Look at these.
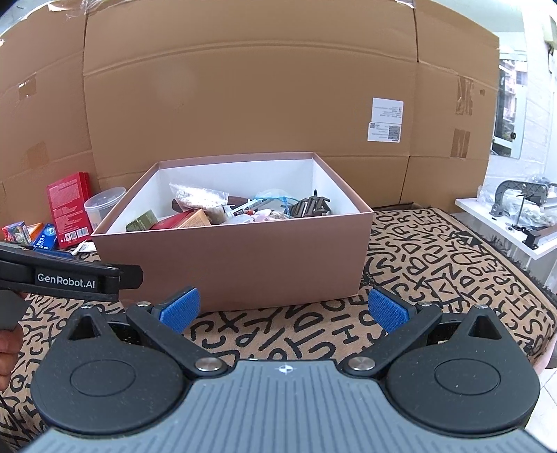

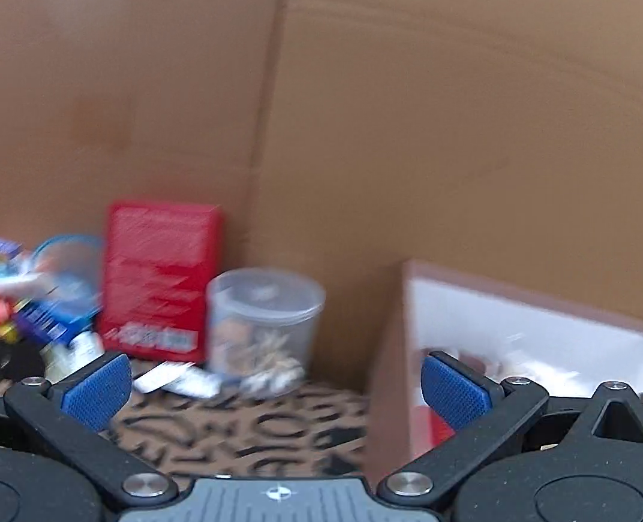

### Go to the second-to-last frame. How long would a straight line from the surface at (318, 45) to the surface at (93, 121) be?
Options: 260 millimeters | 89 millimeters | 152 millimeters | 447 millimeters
447 millimeters

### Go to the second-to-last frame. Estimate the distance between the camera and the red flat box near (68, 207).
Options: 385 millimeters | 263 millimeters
385 millimeters

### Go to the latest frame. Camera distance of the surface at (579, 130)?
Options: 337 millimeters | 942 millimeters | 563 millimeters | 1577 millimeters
337 millimeters

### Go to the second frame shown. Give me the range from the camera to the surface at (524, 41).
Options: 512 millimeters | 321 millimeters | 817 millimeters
321 millimeters

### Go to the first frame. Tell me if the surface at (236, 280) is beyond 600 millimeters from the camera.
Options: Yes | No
No

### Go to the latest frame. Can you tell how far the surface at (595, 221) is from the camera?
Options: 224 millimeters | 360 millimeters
360 millimeters

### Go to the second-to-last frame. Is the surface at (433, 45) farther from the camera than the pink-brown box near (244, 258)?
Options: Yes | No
Yes

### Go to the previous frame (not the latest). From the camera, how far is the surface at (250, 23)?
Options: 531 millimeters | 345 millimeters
345 millimeters

